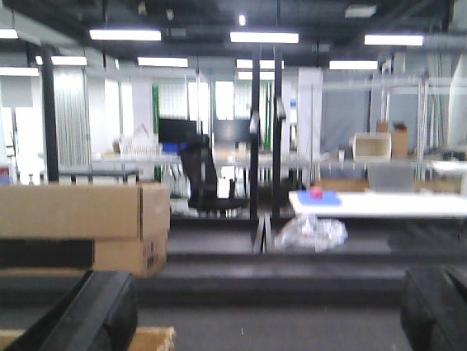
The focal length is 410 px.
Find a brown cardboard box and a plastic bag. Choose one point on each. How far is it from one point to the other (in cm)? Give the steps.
Brown cardboard box: at (138, 256), depth ~ 98.3 cm
Plastic bag: at (310, 231), depth ~ 169.8 cm
Offset across the image ~ 49.3 cm
Depth offset = 169.8 - 98.3 = 71.5 cm
Distance = sqrt(offset across the image**2 + depth offset**2) = sqrt(49.3**2 + 71.5**2) = 86.8 cm
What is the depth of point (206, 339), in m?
0.839
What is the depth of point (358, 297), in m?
0.982
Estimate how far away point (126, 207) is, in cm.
97.0
